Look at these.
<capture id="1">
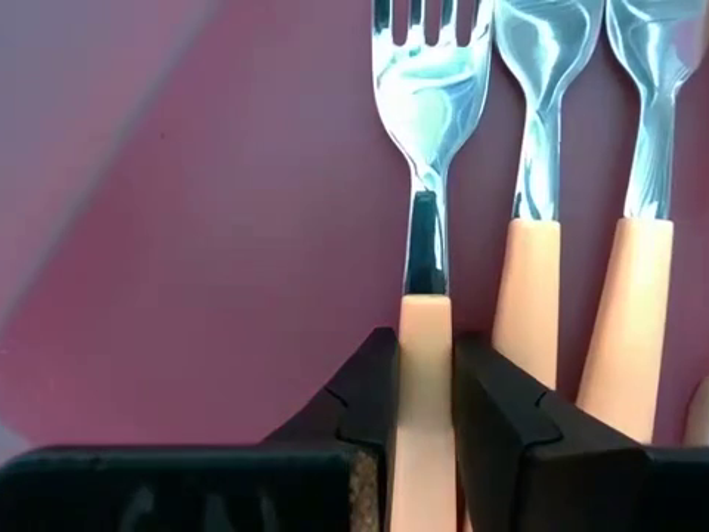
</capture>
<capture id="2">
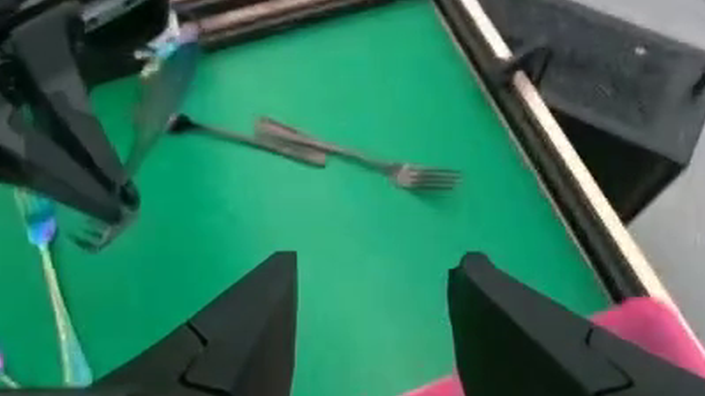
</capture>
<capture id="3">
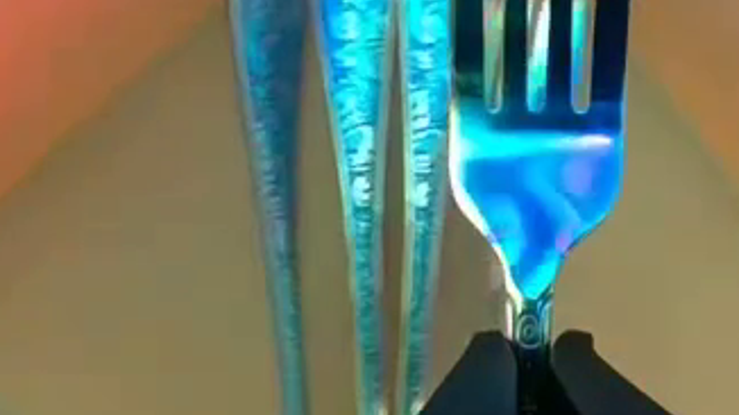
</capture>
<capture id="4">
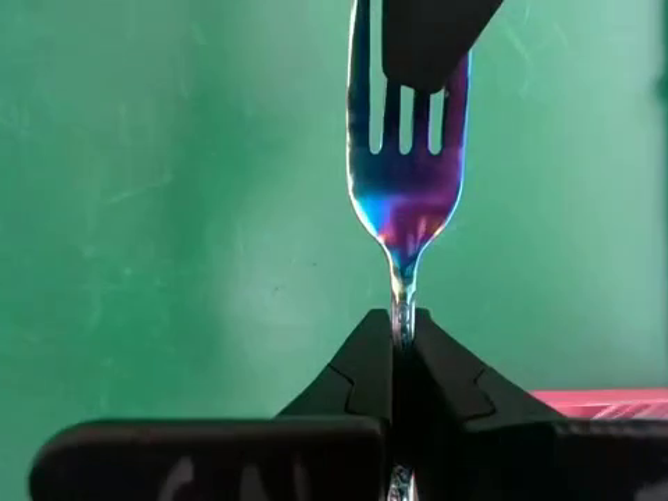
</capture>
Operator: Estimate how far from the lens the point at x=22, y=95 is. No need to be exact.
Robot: approximately 8 inches
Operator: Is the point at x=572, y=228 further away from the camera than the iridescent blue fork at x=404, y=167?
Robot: yes
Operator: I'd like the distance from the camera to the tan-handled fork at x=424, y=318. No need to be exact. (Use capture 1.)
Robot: approximately 4 inches
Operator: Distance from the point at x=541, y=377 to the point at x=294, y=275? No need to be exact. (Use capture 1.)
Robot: approximately 2 inches
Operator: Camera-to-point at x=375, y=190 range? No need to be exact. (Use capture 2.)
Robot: approximately 21 inches
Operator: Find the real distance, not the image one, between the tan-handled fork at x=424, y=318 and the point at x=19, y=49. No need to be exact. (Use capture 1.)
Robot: approximately 4 inches
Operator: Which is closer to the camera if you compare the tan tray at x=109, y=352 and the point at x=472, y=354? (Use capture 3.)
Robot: the point at x=472, y=354
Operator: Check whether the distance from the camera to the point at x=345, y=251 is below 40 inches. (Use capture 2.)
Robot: yes
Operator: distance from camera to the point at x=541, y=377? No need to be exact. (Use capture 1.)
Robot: approximately 4 inches
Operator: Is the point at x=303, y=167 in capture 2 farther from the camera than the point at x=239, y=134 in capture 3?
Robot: yes
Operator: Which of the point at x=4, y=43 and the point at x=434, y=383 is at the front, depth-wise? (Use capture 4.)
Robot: the point at x=434, y=383
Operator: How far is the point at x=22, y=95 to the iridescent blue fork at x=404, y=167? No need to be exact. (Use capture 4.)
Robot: approximately 7 inches
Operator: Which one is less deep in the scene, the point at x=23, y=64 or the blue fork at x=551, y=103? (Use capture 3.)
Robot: the blue fork at x=551, y=103
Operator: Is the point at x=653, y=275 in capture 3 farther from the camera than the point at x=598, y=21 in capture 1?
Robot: yes
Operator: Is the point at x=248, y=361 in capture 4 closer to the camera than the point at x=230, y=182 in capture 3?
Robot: no
